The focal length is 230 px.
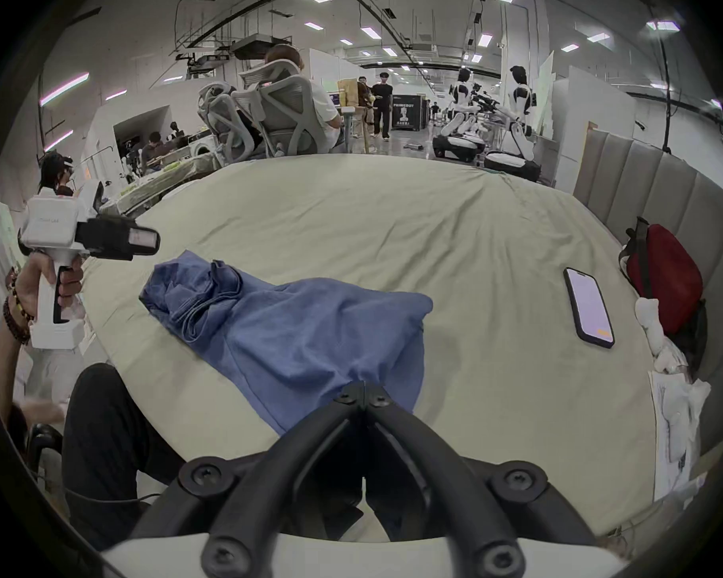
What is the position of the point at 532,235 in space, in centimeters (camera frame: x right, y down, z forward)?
(36.5, -11.4, 38.4)

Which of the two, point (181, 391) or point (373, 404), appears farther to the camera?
point (181, 391)

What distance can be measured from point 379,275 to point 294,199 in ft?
1.209

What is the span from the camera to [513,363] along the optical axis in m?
0.201

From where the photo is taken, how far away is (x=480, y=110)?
2.263 meters

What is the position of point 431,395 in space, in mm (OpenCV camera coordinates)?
(65, 100, 190)

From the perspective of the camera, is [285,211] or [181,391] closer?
[181,391]

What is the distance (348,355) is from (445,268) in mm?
214

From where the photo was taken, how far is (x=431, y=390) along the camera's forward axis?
0.633 ft

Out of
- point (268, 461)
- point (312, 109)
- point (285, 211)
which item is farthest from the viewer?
point (312, 109)

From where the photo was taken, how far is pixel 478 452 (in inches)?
5.71

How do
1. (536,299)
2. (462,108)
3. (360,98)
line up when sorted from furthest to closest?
1. (462,108)
2. (360,98)
3. (536,299)

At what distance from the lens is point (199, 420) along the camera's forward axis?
0.548 feet

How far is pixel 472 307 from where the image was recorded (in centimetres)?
26.1

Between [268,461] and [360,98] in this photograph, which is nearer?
[268,461]

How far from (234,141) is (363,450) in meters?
1.986

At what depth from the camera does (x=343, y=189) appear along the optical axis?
574 mm

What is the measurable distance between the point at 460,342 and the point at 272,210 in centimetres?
48.8

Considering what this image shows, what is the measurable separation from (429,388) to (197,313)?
0.873 ft

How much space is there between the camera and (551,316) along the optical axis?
0.238 m

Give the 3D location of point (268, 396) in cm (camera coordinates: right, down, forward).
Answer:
(-7.8, 8.9, 16.6)

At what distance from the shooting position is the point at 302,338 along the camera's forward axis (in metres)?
0.185

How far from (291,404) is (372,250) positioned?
0.836ft
